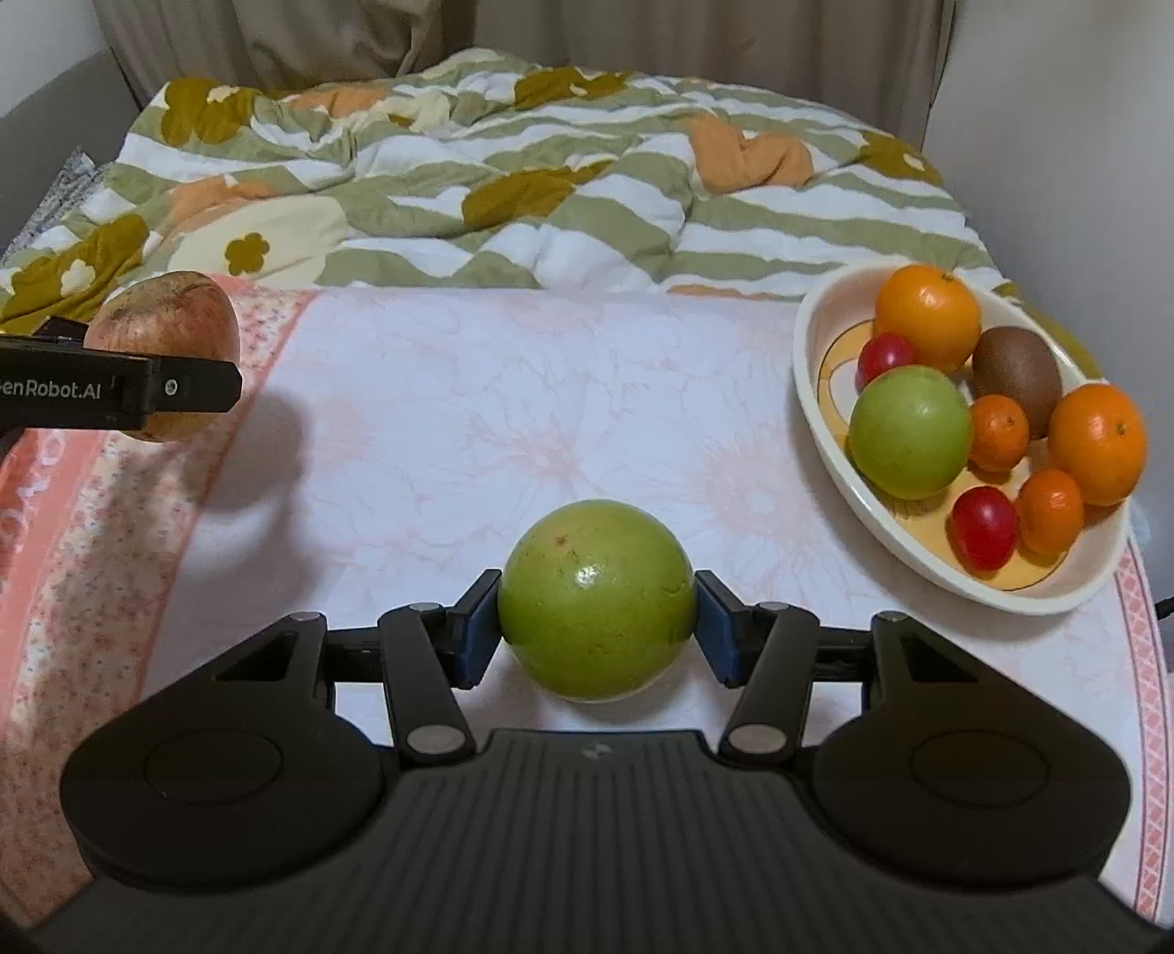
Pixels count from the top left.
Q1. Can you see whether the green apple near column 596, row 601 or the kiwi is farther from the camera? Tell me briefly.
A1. It would be the kiwi.

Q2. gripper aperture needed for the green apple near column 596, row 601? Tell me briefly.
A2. Maybe 45 mm.

